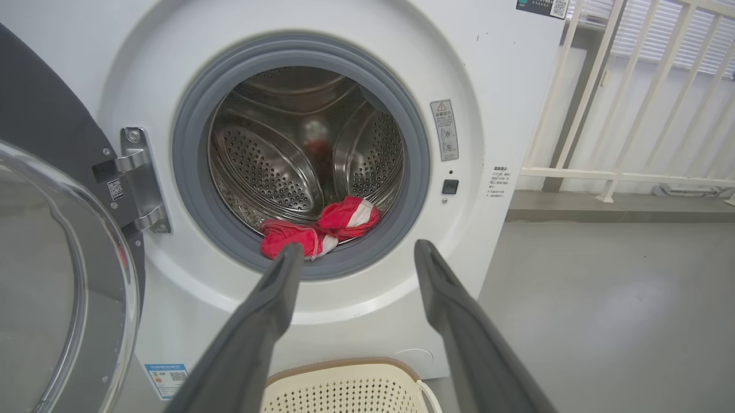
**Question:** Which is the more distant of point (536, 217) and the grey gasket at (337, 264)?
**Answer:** point (536, 217)

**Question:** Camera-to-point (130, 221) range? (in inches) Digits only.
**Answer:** 11.6

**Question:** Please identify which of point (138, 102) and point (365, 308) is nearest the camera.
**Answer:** point (138, 102)

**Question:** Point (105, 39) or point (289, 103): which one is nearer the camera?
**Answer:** point (105, 39)

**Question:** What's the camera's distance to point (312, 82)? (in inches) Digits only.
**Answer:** 23.0

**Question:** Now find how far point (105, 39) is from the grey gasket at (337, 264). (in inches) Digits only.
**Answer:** 14.7

